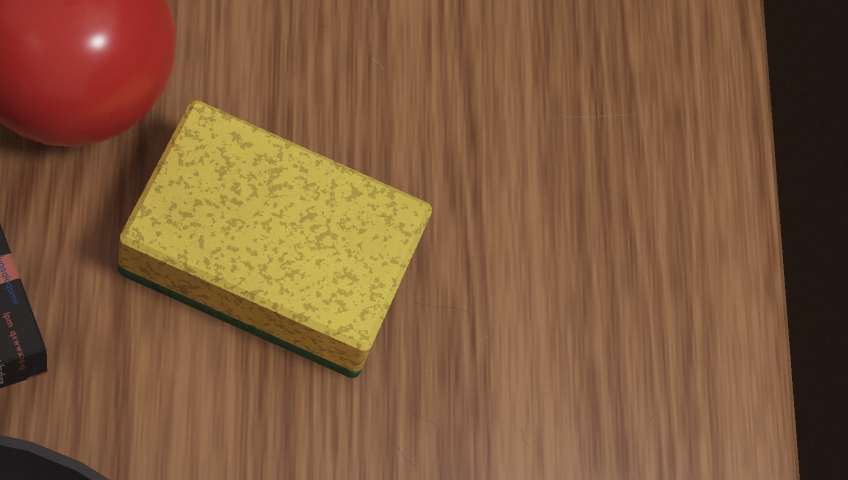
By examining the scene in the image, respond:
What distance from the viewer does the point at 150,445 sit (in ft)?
2.063

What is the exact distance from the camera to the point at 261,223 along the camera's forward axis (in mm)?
631

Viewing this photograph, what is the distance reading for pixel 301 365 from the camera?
64.7 centimetres

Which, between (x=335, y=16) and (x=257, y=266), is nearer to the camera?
(x=257, y=266)

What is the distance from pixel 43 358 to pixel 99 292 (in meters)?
0.037

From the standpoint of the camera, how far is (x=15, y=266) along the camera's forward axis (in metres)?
0.619

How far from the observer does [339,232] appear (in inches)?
24.96

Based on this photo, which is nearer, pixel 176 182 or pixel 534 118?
pixel 176 182

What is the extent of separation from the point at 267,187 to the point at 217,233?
23mm

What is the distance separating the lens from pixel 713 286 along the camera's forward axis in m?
0.683

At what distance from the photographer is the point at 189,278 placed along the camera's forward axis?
0.626m

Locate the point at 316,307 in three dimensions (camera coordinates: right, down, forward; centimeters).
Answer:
(-3.4, 2.1, 62.3)

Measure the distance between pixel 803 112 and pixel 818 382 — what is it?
0.507 ft

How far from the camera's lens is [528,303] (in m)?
0.669

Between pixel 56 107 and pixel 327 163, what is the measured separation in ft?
0.292

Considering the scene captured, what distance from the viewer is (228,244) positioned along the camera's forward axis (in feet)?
2.054

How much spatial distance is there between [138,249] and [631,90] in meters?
0.194

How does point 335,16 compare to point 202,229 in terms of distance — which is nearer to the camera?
point 202,229

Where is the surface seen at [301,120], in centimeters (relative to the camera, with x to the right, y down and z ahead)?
(-4.2, -4.1, 68.1)

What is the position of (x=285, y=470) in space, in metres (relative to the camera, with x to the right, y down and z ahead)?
(-0.045, 0.074, 0.633)

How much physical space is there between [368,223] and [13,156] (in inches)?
4.87
